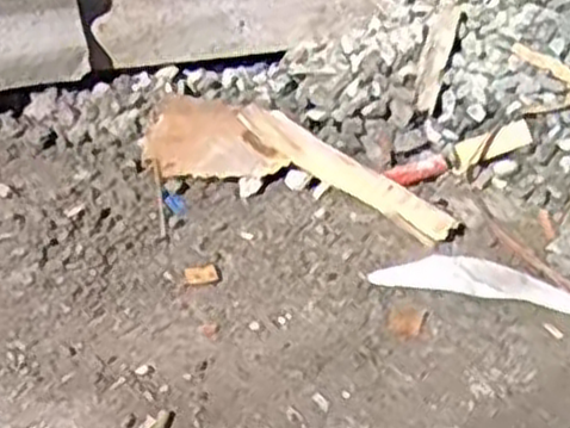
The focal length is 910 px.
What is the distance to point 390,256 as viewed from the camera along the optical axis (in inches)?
36.63

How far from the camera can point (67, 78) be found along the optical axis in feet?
3.525

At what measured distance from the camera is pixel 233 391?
77.9 cm

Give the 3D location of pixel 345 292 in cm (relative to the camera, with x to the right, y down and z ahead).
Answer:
(5.9, 7.7, 89.0)

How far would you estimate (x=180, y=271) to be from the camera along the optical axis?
896mm

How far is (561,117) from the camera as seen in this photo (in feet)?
3.428

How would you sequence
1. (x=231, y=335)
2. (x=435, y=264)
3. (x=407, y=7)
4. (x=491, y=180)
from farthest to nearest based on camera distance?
(x=407, y=7) > (x=491, y=180) > (x=435, y=264) > (x=231, y=335)

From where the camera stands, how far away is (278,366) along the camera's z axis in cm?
80.4

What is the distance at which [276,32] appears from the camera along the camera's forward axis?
1185mm

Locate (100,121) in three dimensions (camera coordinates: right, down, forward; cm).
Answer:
(-21.5, -10.8, 107.5)

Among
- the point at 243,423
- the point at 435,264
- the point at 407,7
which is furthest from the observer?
the point at 407,7

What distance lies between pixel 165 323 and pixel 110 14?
44.7cm

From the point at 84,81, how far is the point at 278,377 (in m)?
0.474

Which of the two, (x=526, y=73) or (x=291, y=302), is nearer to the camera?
(x=291, y=302)

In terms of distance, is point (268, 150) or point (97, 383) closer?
point (97, 383)

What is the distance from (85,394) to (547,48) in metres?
0.676

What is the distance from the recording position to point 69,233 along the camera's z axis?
93.6cm

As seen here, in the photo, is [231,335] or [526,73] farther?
[526,73]

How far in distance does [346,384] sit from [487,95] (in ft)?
1.448

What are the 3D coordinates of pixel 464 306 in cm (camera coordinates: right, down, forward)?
(17.5, 9.0, 87.8)

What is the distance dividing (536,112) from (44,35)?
0.572m

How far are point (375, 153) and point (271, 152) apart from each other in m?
0.122

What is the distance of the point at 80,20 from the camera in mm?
1083
